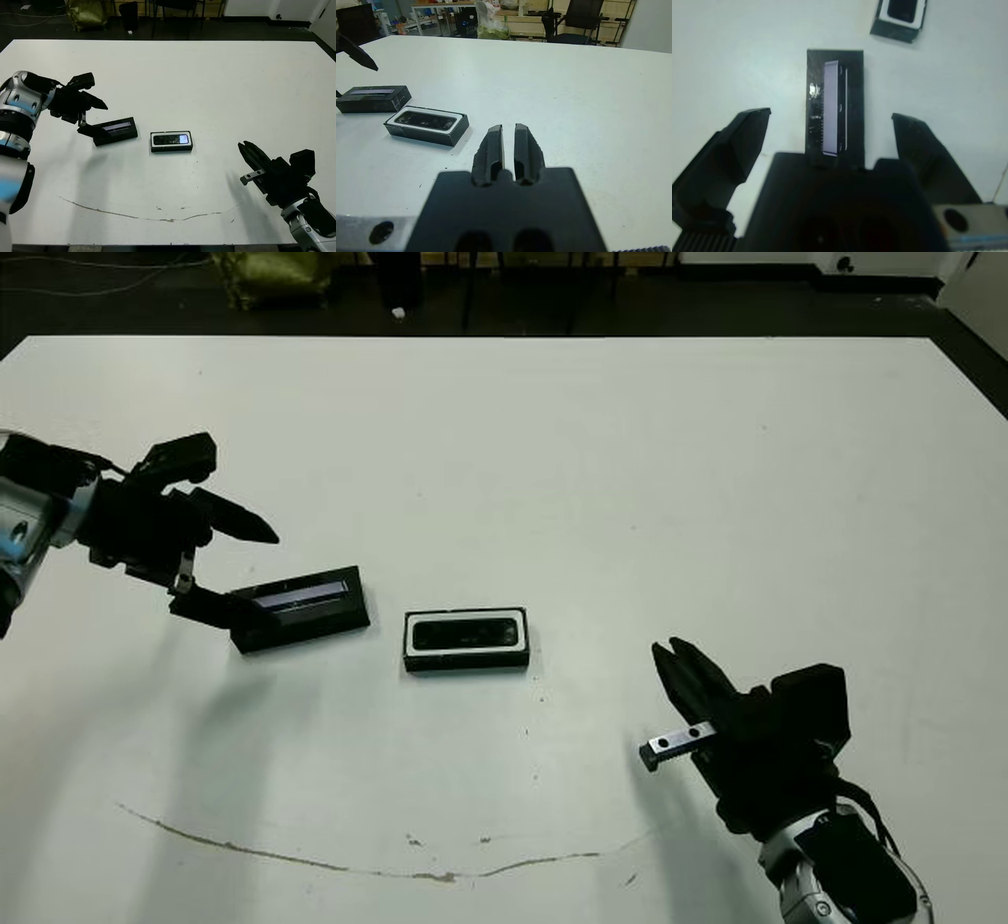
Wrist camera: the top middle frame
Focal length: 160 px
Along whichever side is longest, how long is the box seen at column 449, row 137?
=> about 11.1 centimeters
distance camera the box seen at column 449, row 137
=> about 20.1 centimeters
